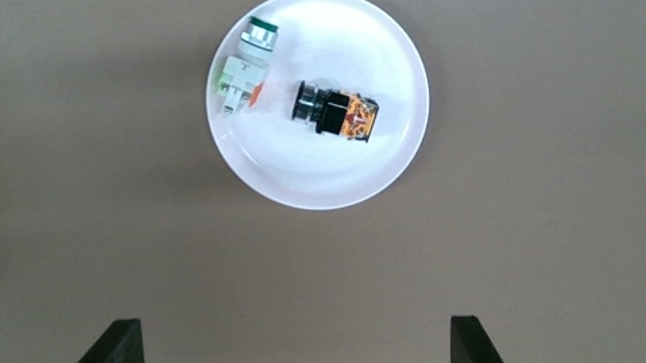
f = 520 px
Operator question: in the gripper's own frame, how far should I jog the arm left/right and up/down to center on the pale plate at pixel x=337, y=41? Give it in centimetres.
right by 1.9 centimetres, then up by 10.7 centimetres
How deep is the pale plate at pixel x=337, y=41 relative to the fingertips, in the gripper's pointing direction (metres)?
0.288 metres
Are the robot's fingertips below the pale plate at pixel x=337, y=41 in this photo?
yes
